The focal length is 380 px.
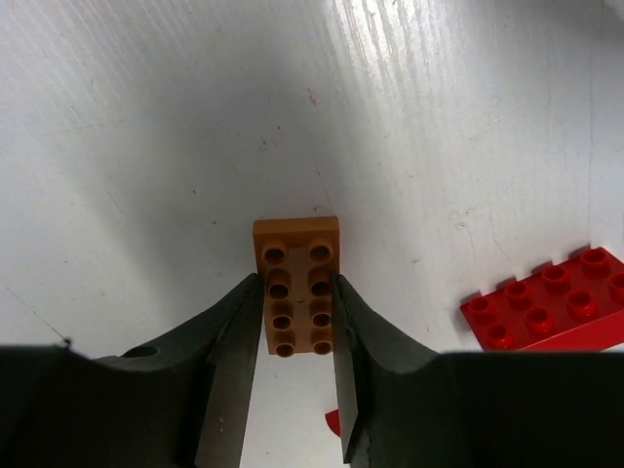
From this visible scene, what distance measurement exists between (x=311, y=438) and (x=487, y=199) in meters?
0.167

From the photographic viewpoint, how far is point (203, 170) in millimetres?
131

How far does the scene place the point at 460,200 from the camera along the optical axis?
14.3 cm

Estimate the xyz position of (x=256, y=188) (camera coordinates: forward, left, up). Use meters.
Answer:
(0.136, 0.020, 0.018)

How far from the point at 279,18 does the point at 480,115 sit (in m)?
0.071

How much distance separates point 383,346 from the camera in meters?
0.081

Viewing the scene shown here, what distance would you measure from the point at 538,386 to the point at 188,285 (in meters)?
0.144

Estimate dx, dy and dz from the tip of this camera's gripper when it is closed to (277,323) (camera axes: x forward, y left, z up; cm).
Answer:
(0.4, 0.8, -1.7)

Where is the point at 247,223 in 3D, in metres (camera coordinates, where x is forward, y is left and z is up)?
(0.143, 0.024, 0.006)

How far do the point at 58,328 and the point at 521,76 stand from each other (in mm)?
205

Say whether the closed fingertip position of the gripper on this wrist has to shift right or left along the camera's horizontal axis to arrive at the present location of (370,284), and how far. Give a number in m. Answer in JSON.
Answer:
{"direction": "right", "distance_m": 0.031}

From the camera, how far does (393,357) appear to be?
72 mm

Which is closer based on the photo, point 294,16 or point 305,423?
point 294,16

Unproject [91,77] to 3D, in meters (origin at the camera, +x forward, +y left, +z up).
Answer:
(0.114, 0.067, 0.049)

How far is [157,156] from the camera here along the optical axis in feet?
0.419

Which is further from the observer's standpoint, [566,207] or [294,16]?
[566,207]

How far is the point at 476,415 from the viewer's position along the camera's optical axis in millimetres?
37

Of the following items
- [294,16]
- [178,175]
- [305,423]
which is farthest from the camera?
[305,423]

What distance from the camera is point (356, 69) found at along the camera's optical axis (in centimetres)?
11.7

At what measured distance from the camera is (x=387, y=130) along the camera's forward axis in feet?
0.417

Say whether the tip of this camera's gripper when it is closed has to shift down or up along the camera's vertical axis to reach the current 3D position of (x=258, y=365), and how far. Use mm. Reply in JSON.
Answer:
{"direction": "down", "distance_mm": 44}

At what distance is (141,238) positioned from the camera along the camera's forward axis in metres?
0.144

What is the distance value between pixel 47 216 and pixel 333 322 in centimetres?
11.1

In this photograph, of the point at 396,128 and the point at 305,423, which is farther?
the point at 305,423

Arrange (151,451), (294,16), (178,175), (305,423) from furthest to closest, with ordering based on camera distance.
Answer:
(305,423) > (178,175) > (294,16) > (151,451)

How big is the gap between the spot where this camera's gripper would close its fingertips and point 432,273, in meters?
0.058

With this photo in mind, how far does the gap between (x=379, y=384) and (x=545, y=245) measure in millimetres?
124
